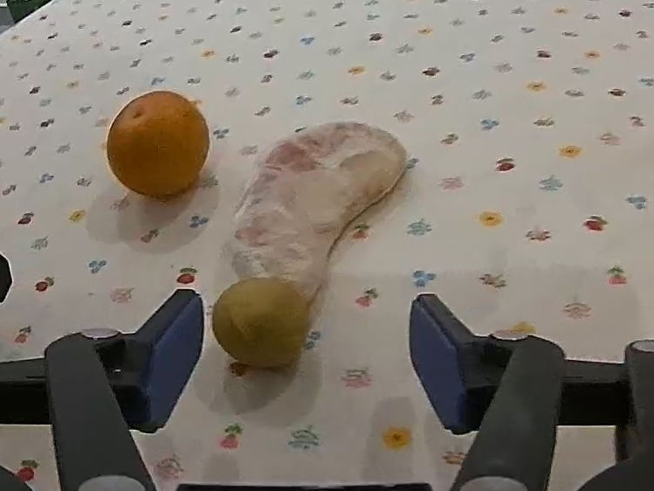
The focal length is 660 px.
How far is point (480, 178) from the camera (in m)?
0.24
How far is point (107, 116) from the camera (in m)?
0.32
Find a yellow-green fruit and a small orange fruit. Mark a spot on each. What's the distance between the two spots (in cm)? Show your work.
Yellow-green fruit: pixel (258, 314), depth ~ 17.7 cm
Small orange fruit: pixel (156, 141), depth ~ 24.2 cm
Difference in the image plane ~ 6.5 cm
Depth difference = 24.2 - 17.7 = 6.5 cm
Total distance = sqrt(difference in the image plane**2 + depth difference**2) = sqrt(6.5**2 + 6.5**2) = 9.2 cm
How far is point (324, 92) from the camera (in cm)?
30.7
